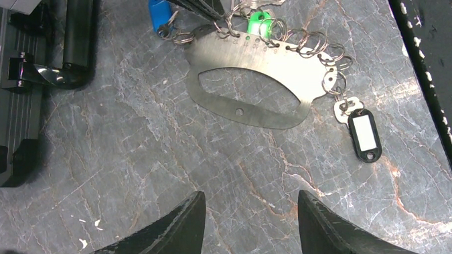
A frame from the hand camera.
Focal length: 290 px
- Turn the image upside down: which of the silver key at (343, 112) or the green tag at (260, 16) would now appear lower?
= the green tag
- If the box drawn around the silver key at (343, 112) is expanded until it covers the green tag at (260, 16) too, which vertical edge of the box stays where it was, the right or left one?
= right
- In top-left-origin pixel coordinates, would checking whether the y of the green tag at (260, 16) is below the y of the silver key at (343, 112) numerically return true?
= yes
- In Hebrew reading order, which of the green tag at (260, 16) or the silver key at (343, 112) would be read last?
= the green tag
